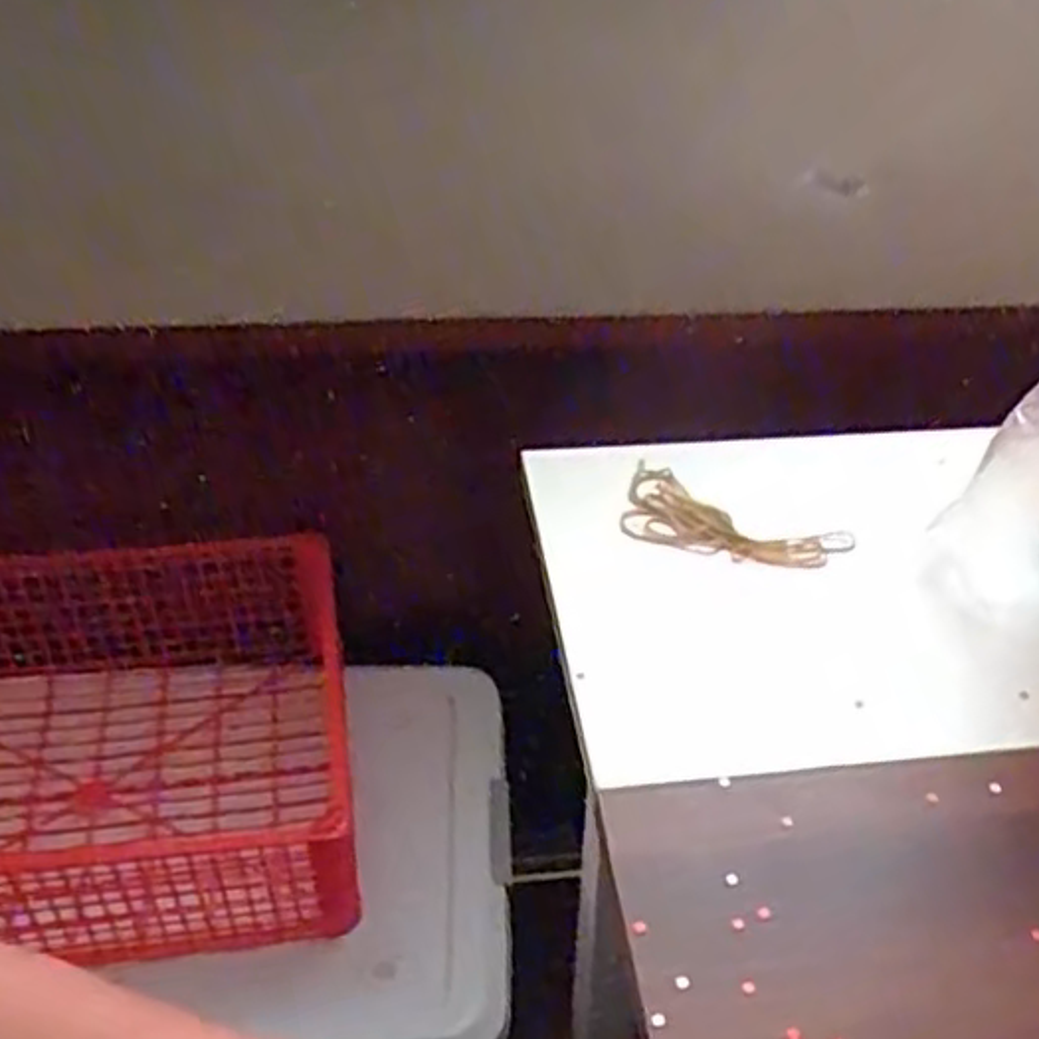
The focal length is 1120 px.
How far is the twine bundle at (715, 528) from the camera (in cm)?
68.6
